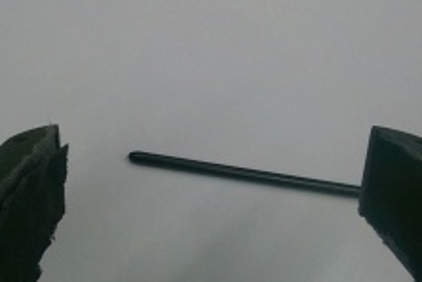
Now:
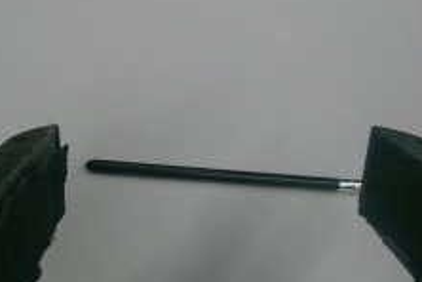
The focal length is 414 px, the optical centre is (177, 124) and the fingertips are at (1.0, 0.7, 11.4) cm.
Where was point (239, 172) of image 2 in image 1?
[244, 170]
